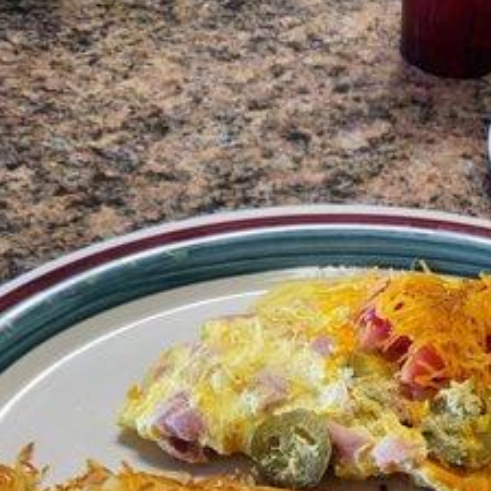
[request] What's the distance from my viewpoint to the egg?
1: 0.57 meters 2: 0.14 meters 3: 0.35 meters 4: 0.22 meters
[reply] 1
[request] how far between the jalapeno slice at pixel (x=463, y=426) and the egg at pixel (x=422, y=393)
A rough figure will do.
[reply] 0.02 meters
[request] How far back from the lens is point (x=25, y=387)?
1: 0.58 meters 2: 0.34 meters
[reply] 1
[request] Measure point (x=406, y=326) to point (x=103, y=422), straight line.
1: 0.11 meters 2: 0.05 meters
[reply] 1
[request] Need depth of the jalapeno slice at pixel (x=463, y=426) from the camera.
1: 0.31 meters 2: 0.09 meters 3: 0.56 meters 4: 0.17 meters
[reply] 3
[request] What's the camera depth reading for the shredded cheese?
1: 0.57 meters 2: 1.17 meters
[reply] 1
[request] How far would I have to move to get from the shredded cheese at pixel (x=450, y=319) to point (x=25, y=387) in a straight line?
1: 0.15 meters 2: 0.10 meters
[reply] 1
